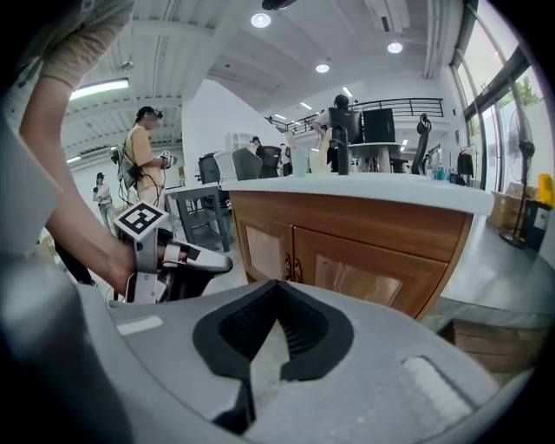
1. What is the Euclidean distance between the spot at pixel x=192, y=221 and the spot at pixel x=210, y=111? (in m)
Looks like 2.97 metres.
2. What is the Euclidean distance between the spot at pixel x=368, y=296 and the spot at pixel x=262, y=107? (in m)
Looks like 8.64 metres.
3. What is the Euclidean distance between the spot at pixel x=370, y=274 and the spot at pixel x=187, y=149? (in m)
Looks like 3.01 metres.
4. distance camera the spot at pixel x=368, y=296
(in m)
0.20 metres from the camera.
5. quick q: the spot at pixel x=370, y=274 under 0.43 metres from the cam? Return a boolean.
true
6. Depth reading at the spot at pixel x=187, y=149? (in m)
2.05 metres, roughly.
